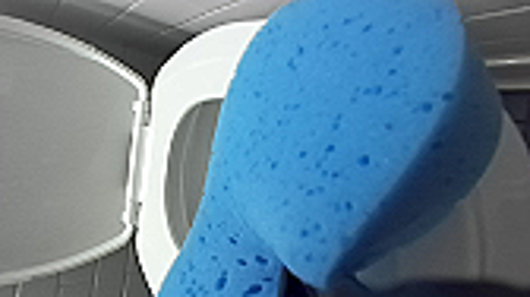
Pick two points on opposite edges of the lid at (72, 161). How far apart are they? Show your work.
Real size ≈ 33.8 cm
Endpoints: (72, 42), (72, 263)
Size in pixels = 263 − 42 = 221 px
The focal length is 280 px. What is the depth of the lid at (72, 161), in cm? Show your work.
Distance = focal length × real size ÷ size in pixels = 280 × 33.8 ÷ 221 = 42.8 cm
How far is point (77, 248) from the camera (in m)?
0.433
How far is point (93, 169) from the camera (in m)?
0.440
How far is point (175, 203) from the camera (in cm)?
43.3
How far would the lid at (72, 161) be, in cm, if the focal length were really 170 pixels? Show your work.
Distance = focal length × real size ÷ size in pixels = 170 × 33.8 ÷ 221 = 26.0 cm
